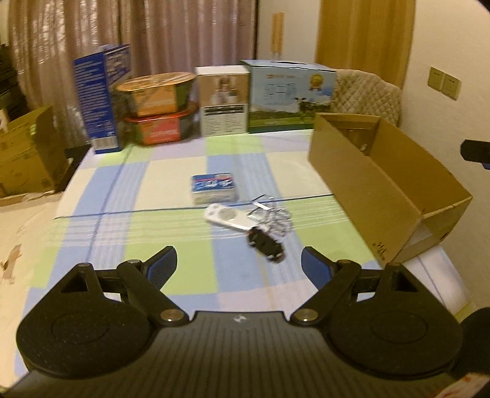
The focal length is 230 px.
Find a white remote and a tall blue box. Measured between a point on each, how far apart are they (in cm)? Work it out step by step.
White remote: pixel (220, 214), depth ≈ 39.0 cm
Tall blue box: pixel (99, 72), depth ≈ 40.6 cm
Difference in the image plane ≈ 43.6 cm
Depth difference = 40.6 − 39.0 = 1.6 cm
Total distance = √(difference in the image plane² + depth difference²) = √(43.6² + 1.6²) = 43.6 cm
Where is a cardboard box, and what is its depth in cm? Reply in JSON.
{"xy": [400, 198], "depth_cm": 26.0}
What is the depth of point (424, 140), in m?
0.731
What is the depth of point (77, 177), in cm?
46.8
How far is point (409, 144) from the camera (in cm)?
41.5
